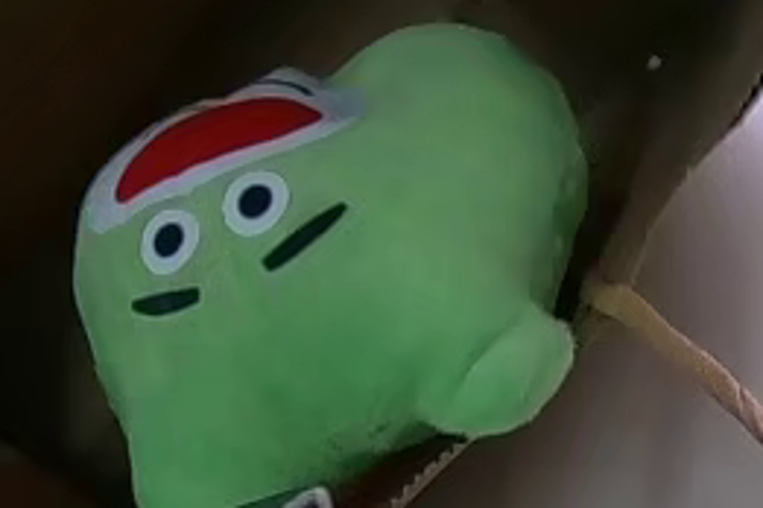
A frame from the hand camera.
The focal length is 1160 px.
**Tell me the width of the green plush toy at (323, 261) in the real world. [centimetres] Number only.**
8.6

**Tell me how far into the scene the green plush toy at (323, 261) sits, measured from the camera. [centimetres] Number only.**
17.8

